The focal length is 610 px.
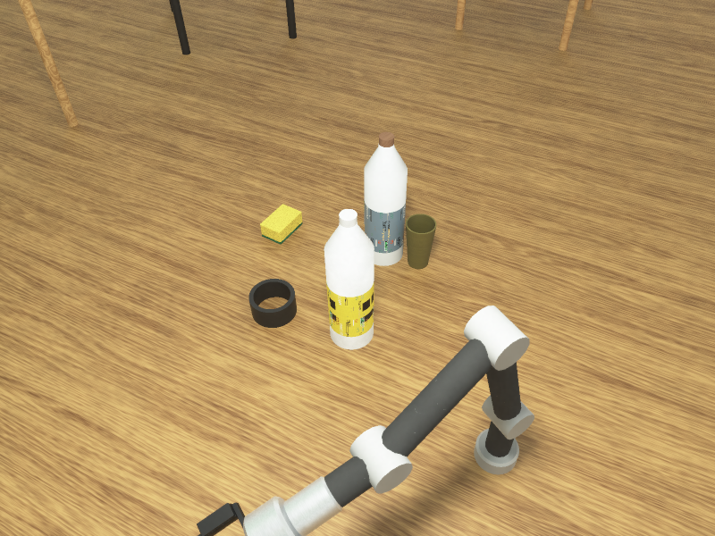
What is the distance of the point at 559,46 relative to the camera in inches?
82.08

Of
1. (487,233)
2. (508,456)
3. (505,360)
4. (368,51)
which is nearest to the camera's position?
(505,360)

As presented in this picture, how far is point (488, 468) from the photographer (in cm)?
100.2

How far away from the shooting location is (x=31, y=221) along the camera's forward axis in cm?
148.7

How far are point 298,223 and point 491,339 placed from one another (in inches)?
31.72

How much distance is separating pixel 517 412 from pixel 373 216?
0.531m

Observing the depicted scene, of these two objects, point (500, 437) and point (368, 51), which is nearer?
point (500, 437)

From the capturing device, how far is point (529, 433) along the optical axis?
41.89 inches

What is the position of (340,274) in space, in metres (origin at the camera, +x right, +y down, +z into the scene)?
(-0.029, 0.012, 1.050)

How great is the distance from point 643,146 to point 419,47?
843 millimetres

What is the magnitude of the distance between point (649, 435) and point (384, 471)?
594mm

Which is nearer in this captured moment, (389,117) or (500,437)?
(500,437)

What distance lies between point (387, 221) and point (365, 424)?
42.3 cm

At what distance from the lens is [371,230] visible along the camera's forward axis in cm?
130.1

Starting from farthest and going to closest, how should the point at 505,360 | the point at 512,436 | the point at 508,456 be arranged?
1. the point at 508,456
2. the point at 512,436
3. the point at 505,360

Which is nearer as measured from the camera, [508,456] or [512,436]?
[512,436]

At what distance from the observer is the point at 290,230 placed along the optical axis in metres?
1.428

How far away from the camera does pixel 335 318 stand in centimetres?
114.7

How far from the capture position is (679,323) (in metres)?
1.233

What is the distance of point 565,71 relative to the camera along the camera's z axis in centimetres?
198.4

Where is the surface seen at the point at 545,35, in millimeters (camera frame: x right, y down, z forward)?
(674, -834, 2172)

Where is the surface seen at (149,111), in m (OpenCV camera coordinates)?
(-0.631, -0.476, 1.842)

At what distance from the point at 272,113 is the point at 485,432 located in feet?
3.907
